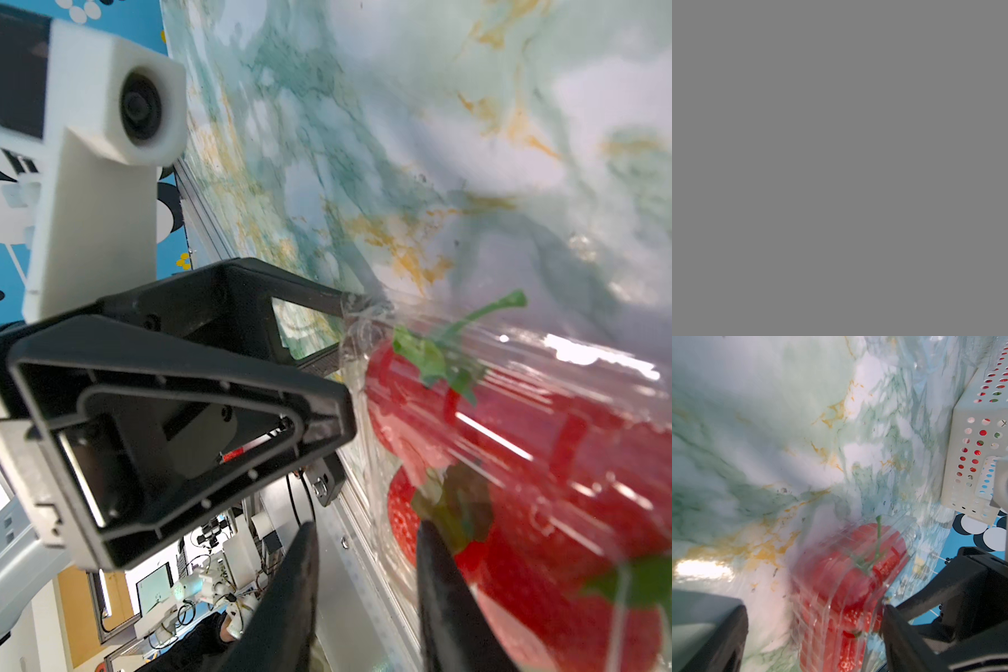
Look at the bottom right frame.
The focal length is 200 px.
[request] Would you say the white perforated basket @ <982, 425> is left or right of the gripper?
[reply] right
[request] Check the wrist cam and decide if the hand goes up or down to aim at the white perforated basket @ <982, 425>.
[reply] up
